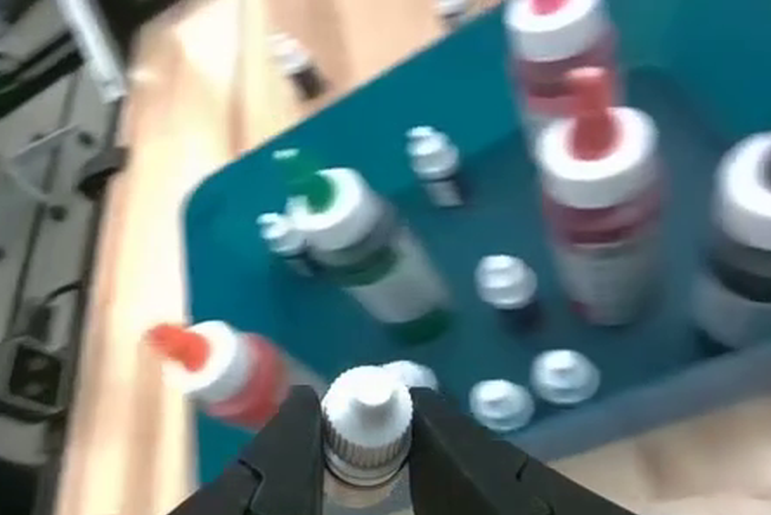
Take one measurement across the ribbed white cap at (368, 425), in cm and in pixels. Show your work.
Real size ≈ 2.1 cm
Endpoints: (368, 366), (368, 486)
Apparent size = 486 − 366 = 120 px
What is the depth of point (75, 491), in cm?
33.7
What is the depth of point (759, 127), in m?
0.220
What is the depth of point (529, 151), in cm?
28.6
